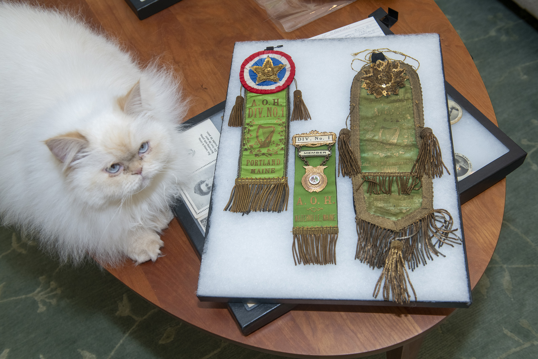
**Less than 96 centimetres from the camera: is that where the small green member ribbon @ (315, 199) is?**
Yes

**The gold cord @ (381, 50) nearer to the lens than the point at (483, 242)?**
No

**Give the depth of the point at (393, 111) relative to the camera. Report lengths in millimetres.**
Approximately 604 millimetres

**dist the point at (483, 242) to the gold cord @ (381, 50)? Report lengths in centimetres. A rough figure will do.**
Approximately 30 centimetres

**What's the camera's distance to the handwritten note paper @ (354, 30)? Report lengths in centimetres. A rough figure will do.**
Approximately 72 centimetres

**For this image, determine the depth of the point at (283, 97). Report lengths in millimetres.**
Approximately 641 millimetres

